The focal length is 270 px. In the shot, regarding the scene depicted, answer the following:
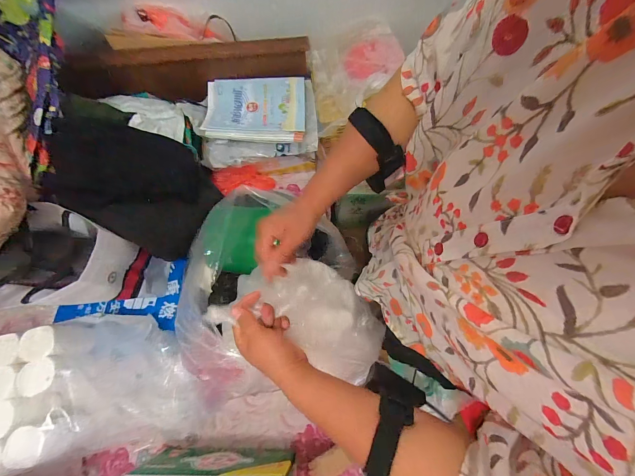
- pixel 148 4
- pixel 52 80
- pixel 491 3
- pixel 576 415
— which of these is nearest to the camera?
pixel 576 415

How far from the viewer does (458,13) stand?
273 millimetres

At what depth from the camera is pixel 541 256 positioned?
0.175m

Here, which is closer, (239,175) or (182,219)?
(182,219)

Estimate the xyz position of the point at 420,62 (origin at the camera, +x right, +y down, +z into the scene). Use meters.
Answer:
(0.115, -0.197, 0.310)

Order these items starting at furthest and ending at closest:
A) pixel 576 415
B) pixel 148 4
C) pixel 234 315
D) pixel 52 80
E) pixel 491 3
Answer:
pixel 148 4 > pixel 52 80 > pixel 234 315 > pixel 491 3 > pixel 576 415

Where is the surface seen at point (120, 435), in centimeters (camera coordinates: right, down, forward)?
(-50.0, 50.2, 69.5)

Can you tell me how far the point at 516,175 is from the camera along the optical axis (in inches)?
7.39

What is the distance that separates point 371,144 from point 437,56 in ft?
0.376

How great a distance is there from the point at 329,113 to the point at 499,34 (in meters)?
0.765

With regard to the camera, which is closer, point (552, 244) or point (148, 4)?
point (552, 244)

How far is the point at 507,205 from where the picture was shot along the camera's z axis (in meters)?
0.195

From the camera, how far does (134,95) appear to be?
2.890 feet

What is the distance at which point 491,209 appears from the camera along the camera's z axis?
203mm

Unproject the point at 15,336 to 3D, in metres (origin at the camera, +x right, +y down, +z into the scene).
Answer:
(-0.758, 0.247, 0.689)

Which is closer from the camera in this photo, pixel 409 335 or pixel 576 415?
pixel 576 415

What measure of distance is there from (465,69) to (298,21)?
0.889 m

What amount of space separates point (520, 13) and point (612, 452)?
0.275m

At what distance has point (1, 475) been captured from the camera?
0.604 metres

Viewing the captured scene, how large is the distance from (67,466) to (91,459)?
1.85 inches

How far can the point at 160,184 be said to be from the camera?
0.747 metres

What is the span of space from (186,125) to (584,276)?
3.220 feet

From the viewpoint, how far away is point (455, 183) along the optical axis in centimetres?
23.9
